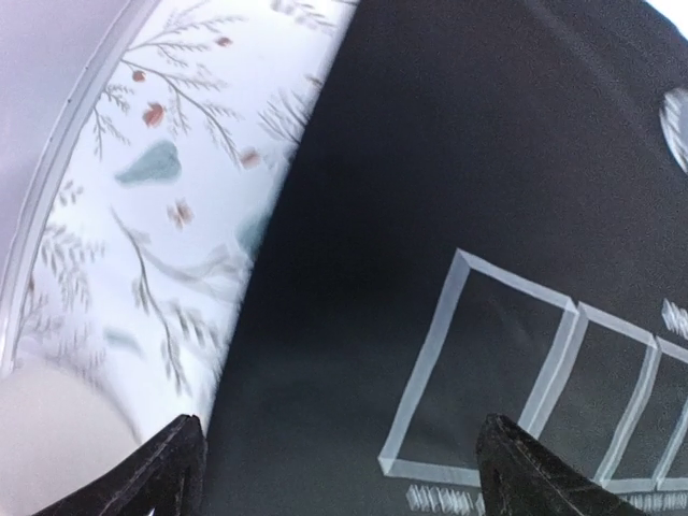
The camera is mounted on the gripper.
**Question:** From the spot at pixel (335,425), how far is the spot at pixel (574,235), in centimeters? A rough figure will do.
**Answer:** 14 centimeters

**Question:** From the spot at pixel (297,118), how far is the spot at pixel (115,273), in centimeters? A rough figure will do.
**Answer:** 10 centimeters

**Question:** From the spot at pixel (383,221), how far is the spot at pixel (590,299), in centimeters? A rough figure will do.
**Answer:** 11 centimeters

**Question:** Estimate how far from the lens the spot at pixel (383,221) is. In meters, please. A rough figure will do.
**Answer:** 0.14 meters

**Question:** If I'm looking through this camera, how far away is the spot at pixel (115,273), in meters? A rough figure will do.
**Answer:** 0.14 meters

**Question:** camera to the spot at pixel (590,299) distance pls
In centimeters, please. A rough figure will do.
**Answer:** 15 centimeters

